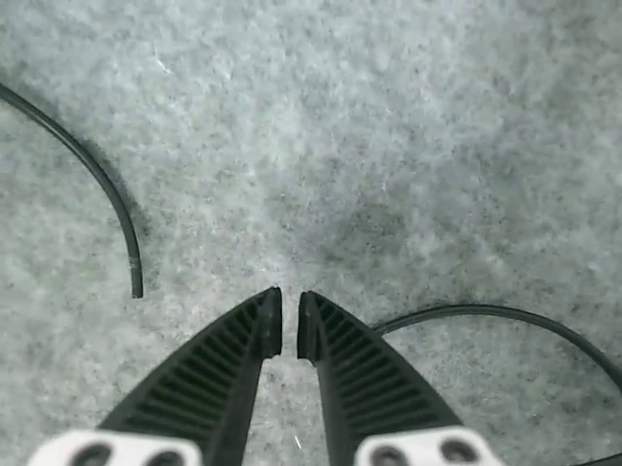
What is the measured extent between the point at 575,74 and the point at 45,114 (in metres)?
0.165

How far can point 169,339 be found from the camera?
0.482 ft

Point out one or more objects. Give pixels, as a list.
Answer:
- curved black cable (487, 313)

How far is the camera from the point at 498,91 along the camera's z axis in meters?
0.137

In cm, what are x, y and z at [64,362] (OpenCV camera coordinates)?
(-8.6, 4.3, 14.7)

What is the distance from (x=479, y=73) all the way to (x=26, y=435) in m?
0.193

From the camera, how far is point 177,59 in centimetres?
13.3

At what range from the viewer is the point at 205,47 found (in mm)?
133

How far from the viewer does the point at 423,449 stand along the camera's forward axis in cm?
7.4

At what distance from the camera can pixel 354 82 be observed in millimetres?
136

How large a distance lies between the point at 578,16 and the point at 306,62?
85 millimetres

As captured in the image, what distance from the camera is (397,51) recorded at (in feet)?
0.443

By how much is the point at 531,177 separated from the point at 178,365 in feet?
0.389

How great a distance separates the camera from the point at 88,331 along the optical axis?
0.146 m

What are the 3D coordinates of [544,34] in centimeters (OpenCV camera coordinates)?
(6.9, -6.1, 13.5)
